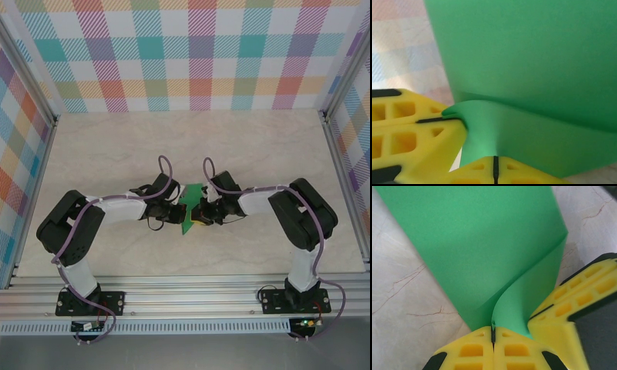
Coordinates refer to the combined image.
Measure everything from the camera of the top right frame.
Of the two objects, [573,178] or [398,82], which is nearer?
[573,178]

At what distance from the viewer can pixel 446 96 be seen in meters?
0.12

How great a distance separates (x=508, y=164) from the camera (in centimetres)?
8.0

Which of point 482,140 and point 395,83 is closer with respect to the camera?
point 482,140

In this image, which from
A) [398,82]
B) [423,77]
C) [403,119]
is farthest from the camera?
[398,82]

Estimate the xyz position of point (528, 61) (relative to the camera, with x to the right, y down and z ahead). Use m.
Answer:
(0.011, -0.010, 0.061)

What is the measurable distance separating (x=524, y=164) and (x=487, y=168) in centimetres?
1.5

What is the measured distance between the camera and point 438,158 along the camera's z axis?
0.278ft

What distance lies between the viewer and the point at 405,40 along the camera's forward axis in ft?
0.46

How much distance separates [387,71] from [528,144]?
210mm

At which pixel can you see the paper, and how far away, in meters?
(545,50), 0.055 meters

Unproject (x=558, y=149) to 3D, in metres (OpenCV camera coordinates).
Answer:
(0.021, 0.019, 0.063)

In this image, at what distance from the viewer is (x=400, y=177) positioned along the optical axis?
71mm

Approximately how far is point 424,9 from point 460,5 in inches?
1.38

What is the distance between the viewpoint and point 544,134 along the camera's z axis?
0.215 ft

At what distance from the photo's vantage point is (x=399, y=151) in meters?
0.08

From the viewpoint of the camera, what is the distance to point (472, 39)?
8.0 centimetres

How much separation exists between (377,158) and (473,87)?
0.05 meters
